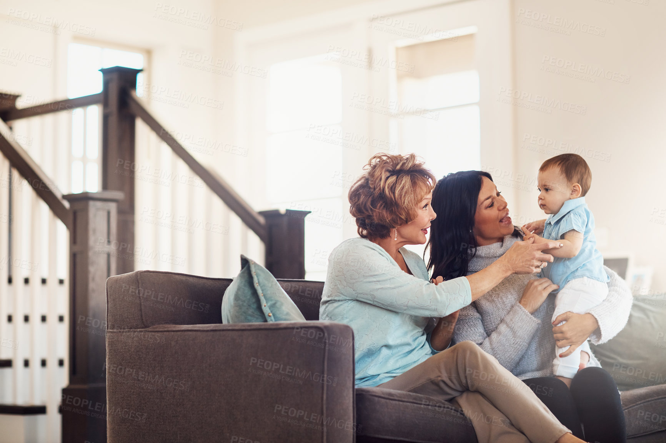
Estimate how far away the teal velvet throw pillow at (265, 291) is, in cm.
324.7
